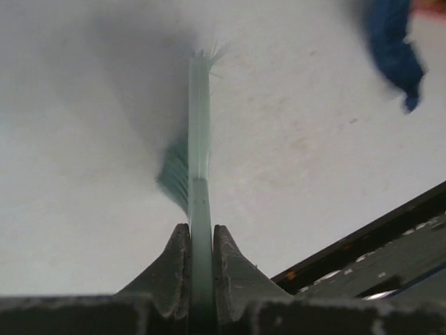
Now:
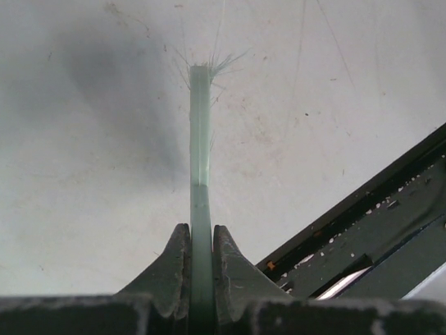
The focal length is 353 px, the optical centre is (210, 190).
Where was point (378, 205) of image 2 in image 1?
[422, 225]
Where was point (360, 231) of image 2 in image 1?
[395, 251]
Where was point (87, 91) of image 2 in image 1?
[105, 84]
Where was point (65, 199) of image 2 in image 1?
[79, 197]
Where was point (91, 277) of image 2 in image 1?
[102, 275]
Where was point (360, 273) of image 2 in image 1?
[386, 293]
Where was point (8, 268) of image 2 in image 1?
[20, 260]
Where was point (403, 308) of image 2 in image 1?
on the gripper
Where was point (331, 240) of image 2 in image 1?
[361, 257]
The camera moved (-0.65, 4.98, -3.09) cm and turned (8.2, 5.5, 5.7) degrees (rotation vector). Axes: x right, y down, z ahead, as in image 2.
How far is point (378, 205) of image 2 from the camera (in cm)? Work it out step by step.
Same point in image 1: (422, 225)
Lens distortion: small
With the camera's turn undone = (422, 225) rotated by (-8.2, -5.5, -5.7) degrees = (387, 255)
Parallax in y = 255 - 205 = 50 px
Pixels from centre = 255 - 190 = 65 px
Depth = (focal length · move down - pixels from centre · move ahead) / parallax = (353 · 4.98 - 65 · (-3.09)) / 50 = (1757.94 - (-200.85)) / 50 = 1958.79 / 50 = 39.2 cm
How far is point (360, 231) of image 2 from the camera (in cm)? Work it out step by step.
Same point in image 1: (395, 251)
Lens distortion: small
With the camera's turn undone = (395, 251) rotated by (-8.2, -5.5, -5.7) degrees = (366, 284)
Parallax in y = 284 - 231 = 53 px
Pixels from centre = 284 - 190 = 94 px
Depth = (focal length · move down - pixels from centre · move ahead) / parallax = (353 · 4.98 - 94 · (-3.09)) / 53 = (1757.94 - (-290.46)) / 53 = 2048.4 / 53 = 38.6 cm
